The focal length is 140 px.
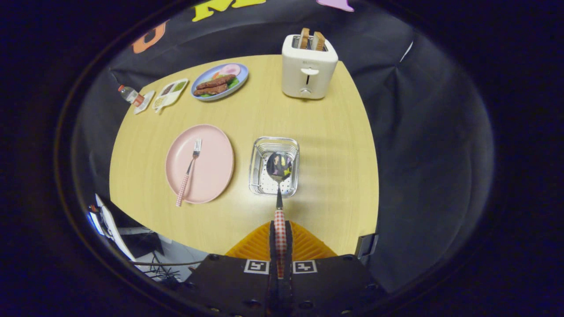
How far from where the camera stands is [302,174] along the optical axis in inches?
12.56

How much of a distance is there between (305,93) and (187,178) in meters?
0.39

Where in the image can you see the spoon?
(279, 169)

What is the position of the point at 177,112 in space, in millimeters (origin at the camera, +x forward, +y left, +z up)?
(350, 371, 194)

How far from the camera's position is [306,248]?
0.09 meters

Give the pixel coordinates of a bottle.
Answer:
(130, 95)

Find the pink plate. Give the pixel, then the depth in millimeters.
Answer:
[211,171], 304 millimeters

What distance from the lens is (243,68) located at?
1.225 ft

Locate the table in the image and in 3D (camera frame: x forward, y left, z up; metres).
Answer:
[326,176], at (0.321, -0.094, -0.041)

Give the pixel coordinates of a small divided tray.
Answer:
(169, 93)

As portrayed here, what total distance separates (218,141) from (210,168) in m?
0.08

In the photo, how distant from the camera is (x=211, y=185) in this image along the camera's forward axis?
0.29 metres

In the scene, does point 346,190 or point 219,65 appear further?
point 219,65

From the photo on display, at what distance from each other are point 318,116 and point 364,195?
0.27 m

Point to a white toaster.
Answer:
(308, 66)

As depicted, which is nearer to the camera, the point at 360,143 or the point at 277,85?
the point at 360,143

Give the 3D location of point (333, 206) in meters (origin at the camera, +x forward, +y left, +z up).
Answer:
(0.300, -0.109, -0.120)

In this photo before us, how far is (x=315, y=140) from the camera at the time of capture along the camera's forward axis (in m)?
0.35

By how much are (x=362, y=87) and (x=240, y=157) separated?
0.84m

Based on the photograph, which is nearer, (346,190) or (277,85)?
(346,190)

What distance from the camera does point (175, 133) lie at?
0.33 metres

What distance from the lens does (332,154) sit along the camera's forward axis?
1.108 feet

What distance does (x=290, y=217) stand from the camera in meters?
0.29
